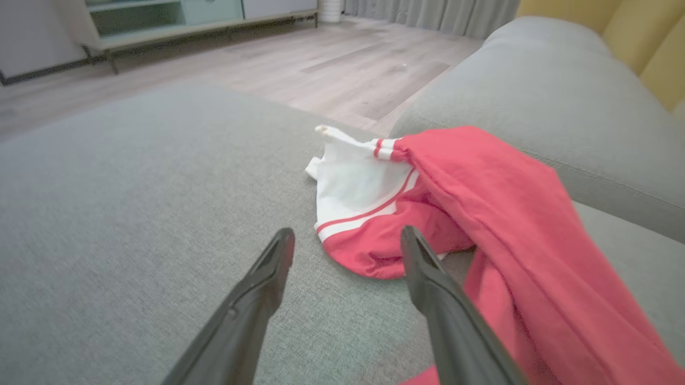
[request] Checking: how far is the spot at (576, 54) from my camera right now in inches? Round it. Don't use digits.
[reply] Thirty-five inches
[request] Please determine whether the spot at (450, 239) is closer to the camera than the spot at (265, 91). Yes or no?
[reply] Yes
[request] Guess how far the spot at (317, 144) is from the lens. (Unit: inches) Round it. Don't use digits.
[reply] Twelve inches
